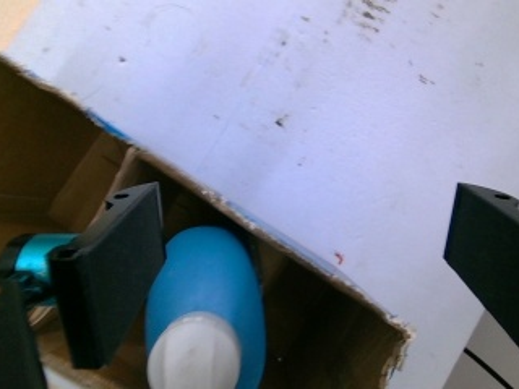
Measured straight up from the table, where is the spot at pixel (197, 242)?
~15.0 cm.

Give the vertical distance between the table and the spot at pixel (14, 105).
~10.5 cm.

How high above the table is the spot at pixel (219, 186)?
~0.0 cm.

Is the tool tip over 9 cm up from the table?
Yep.

